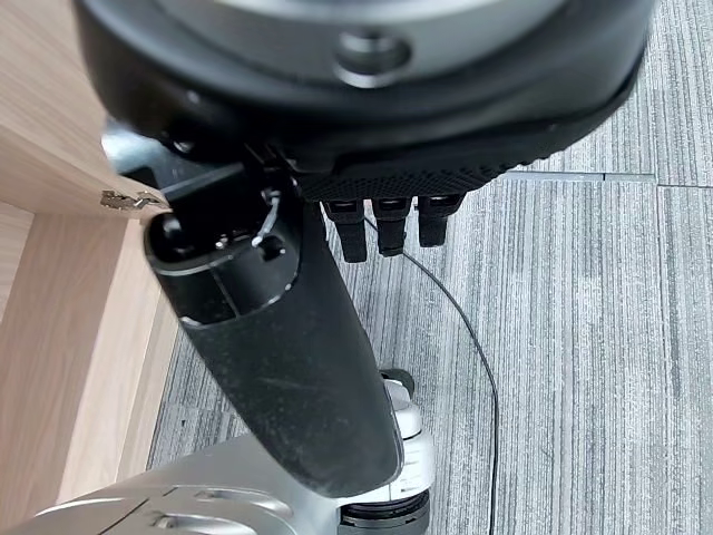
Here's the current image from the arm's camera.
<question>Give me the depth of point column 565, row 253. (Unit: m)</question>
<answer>About 0.584 m.</answer>
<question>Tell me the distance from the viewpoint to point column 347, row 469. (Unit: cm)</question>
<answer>Maybe 9.7 cm.</answer>
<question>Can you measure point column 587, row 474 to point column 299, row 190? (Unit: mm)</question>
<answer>Approximately 671 mm.</answer>
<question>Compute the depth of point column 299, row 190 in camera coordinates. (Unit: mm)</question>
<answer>68 mm from the camera.</answer>
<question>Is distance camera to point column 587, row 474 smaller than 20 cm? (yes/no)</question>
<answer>no</answer>
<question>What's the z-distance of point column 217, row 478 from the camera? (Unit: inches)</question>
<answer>That's 5.8 in.</answer>
